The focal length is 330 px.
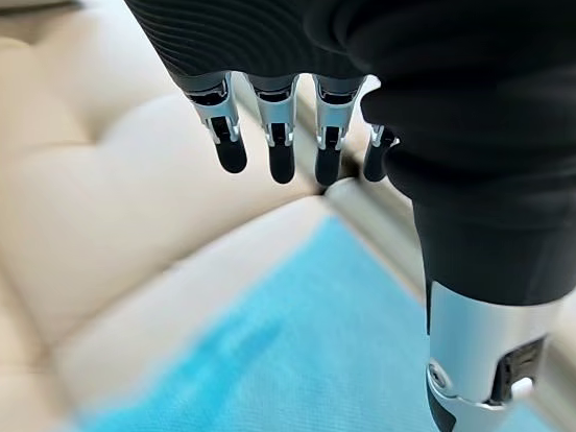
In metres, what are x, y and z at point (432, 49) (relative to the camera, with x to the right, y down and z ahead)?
(0.021, -0.024, 0.049)

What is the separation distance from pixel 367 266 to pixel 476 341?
26.9cm

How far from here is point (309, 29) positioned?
66 mm

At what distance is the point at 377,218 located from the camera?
14.92 inches

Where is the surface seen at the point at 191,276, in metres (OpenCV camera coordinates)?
(-0.094, 0.059, 0.319)

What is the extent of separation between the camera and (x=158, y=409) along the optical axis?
0.25m

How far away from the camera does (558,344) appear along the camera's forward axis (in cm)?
29.3

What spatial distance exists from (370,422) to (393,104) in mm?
276

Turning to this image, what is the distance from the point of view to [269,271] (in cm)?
32.1

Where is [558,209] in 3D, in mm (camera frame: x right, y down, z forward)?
(42, -1, 49)

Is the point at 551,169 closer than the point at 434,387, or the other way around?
the point at 551,169

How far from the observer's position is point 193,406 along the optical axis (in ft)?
0.83

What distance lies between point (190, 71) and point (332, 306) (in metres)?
0.25

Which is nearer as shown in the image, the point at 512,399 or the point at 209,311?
the point at 512,399

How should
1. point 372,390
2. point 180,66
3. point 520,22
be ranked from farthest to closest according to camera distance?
point 372,390
point 180,66
point 520,22

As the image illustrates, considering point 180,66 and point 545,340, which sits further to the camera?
point 180,66

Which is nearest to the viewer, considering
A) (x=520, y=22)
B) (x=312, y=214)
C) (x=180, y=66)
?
(x=520, y=22)

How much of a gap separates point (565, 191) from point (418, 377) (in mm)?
283

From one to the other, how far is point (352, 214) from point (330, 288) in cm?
11.0

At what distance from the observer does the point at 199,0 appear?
0.07m

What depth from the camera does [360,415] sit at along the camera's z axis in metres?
0.26

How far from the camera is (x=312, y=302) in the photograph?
305mm

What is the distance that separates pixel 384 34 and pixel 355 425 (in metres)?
0.28
